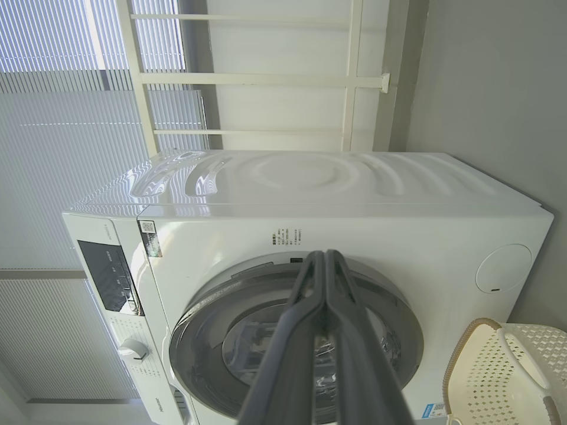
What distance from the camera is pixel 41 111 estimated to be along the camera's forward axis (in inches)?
44.99

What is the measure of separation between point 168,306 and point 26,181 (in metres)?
1.220

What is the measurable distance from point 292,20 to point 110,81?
0.687m

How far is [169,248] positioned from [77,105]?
1.030 meters

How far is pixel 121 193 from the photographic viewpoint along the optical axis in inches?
18.58

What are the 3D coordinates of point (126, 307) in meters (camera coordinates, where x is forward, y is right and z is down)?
(0.454, -0.234, 0.141)

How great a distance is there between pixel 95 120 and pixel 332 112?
0.881 m

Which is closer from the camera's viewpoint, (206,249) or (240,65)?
(206,249)

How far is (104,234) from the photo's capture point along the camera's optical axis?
0.411 meters

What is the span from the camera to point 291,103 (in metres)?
1.021

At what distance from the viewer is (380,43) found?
924mm

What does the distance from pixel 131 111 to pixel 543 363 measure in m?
1.311

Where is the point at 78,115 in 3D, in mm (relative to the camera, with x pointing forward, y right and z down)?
(1137, -763, -361)

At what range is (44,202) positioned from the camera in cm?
129.0

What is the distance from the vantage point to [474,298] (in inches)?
17.27

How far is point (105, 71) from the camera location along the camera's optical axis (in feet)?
3.516

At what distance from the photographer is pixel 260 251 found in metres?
0.403

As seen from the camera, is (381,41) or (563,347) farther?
(381,41)

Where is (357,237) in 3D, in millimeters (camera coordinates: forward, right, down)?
(397, 102, 35)

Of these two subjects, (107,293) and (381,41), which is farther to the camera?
(381,41)

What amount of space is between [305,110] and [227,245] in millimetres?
765
